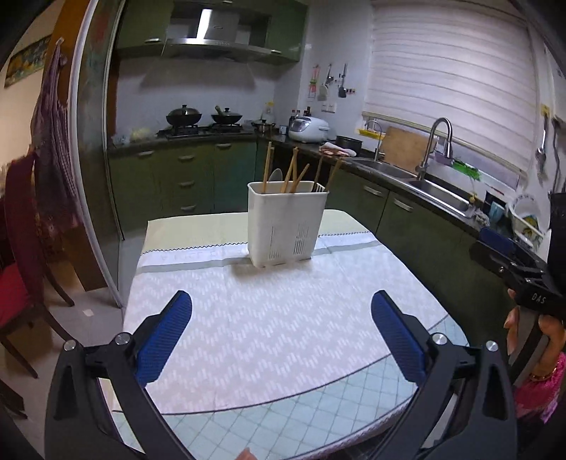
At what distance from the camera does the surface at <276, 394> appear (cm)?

Approx. 21.8 cm

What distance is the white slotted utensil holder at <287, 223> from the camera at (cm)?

Approx. 39.0 cm

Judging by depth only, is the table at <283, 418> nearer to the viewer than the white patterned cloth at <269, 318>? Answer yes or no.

Yes

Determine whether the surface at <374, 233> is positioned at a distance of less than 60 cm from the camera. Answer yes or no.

No

